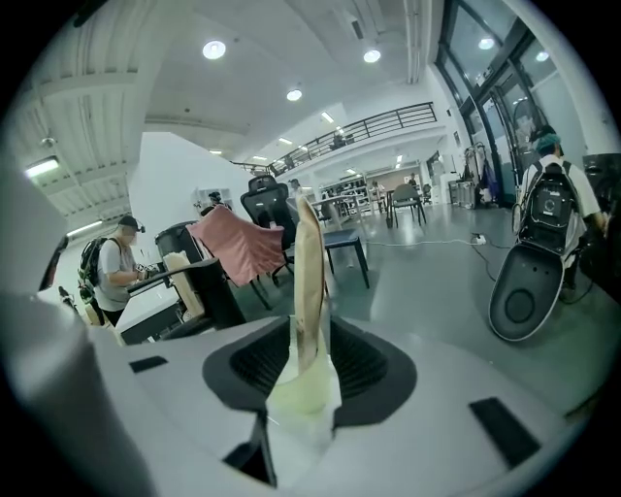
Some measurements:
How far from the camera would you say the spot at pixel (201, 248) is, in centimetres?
189.8 cm
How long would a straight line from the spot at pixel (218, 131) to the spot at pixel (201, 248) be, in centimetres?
660.9 cm
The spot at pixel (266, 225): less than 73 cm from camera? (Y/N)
N
